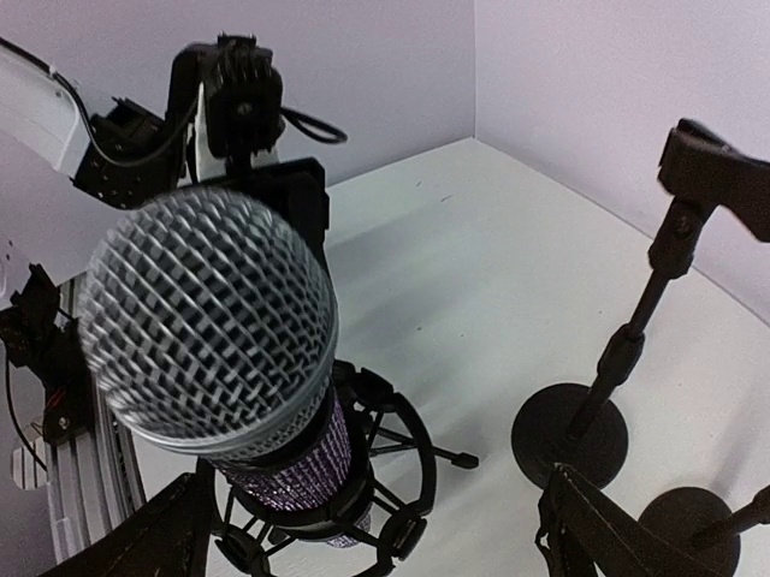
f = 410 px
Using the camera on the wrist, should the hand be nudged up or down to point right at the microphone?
up

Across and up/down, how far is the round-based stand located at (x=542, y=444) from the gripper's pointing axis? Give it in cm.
14.4 to the right, 17.1 down

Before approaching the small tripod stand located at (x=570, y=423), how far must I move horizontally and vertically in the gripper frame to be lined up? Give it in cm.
17.0 to the right, 15.6 down

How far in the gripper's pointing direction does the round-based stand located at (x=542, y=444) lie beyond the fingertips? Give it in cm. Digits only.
16.3

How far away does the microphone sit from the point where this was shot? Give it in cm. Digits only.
6.3

